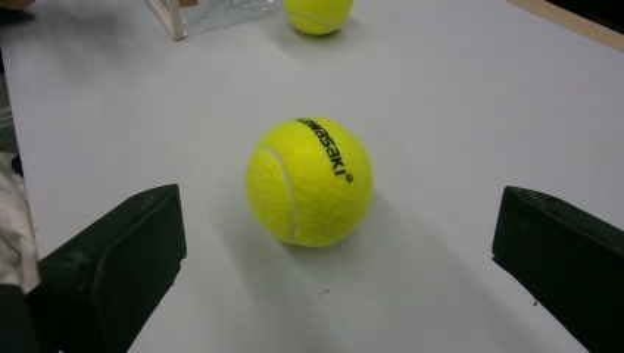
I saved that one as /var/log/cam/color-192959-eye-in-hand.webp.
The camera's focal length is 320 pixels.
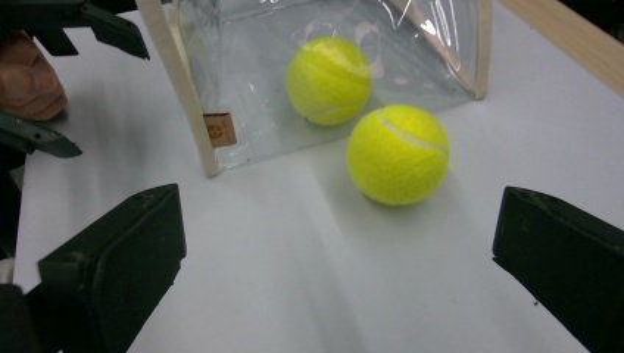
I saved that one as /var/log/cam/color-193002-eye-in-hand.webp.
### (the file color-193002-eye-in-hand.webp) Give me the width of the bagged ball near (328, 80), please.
About 2.5 inches across.

